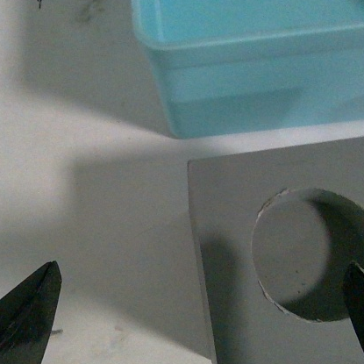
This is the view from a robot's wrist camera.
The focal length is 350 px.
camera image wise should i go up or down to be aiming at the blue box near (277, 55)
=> Up.
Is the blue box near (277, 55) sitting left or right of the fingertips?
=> Right.
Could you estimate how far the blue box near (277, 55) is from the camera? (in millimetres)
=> 148 mm.
